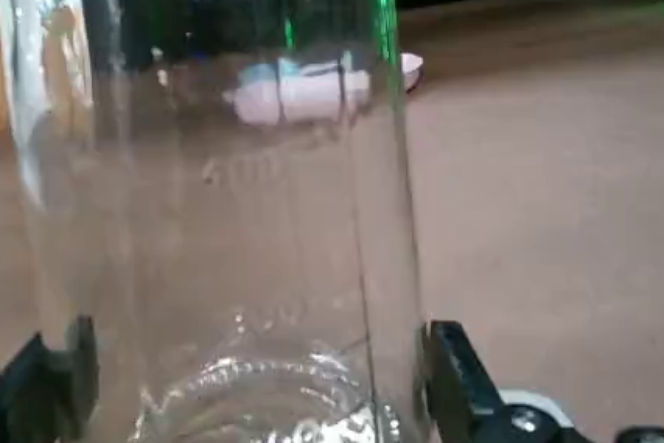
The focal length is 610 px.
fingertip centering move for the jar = left: 0 inches / up: 3 inches
